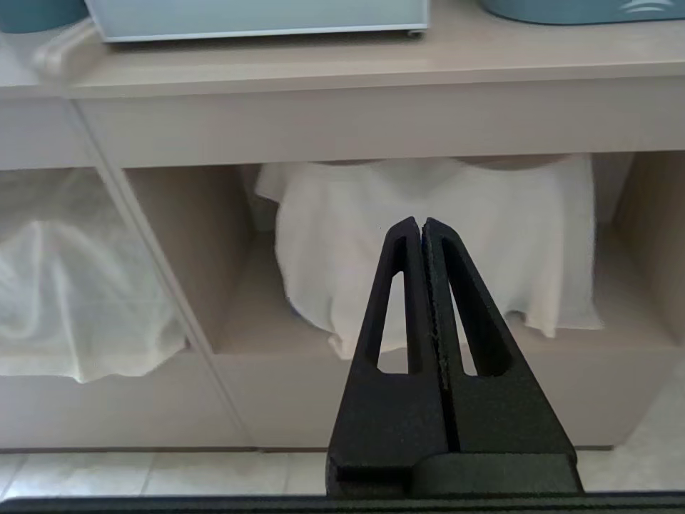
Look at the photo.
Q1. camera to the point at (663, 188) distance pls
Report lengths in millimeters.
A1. 781 millimeters.

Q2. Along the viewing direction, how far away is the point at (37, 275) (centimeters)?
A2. 85 centimeters.

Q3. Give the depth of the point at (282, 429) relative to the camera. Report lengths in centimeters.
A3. 103 centimeters.

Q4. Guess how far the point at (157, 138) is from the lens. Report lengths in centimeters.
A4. 55 centimeters.

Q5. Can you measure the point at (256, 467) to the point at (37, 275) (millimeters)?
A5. 611 millimeters.

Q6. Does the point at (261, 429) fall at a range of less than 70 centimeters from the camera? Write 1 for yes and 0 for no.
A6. 0

